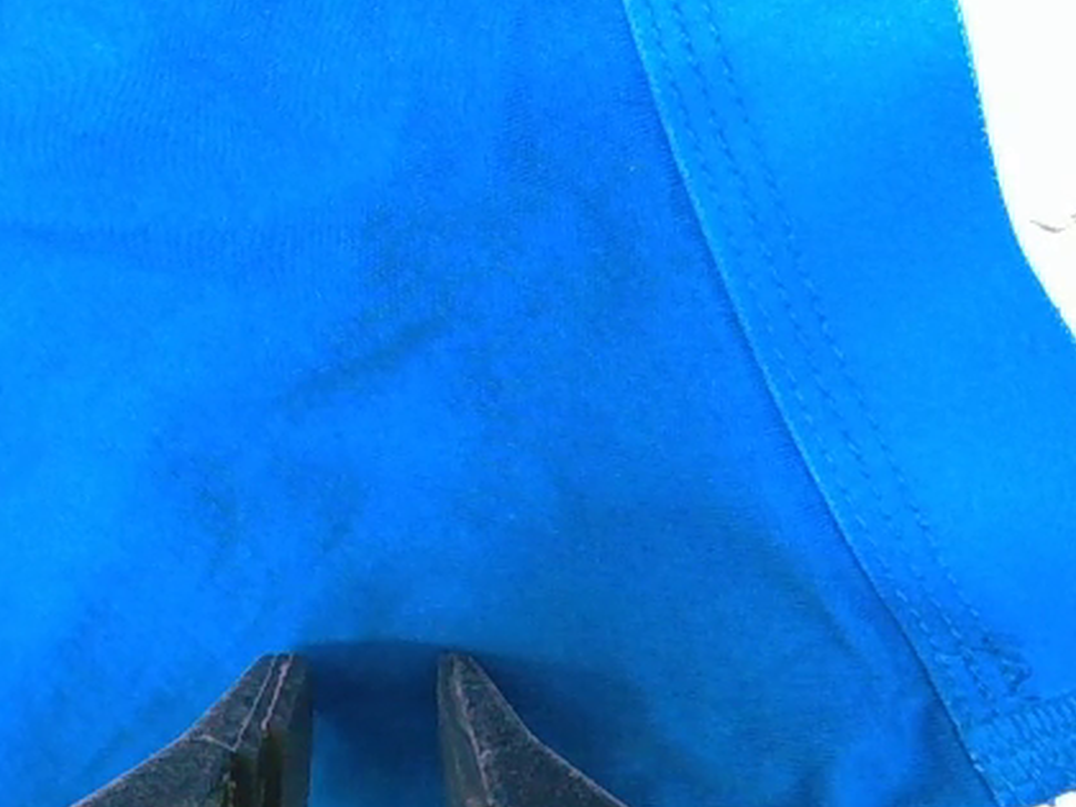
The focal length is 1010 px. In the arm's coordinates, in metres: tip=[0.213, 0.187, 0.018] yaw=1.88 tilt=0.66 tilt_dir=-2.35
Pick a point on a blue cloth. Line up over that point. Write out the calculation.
Blue cloth: pixel (544, 301)
Going straight down, the gripper lands at: (375, 679)
Error right in the image: about 0.025 m
Error up in the image: about 0.055 m
Image right, in the arm's axes = (cos(yaw), sin(yaw)) = (cos(1.88), sin(1.88)) = (-0.304, 0.953)
Image up, in the arm's axes = (-sin(yaw), cos(yaw)) = (-0.953, -0.304)
Move = error right * image right + error up * image up = 0.025 * (-0.304, 0.953) + 0.055 * (-0.953, -0.304) = (-0.060, 0.007) m
New position = tip + move = (0.213, 0.187) + (-0.060, 0.007) = (0.153, 0.194) m
Distance to move = sqrt((-0.060)^2 + 0.007^2) = 0.060 m
Lined up already (within 0.02 m)? 0.060 >= 0.02, so no
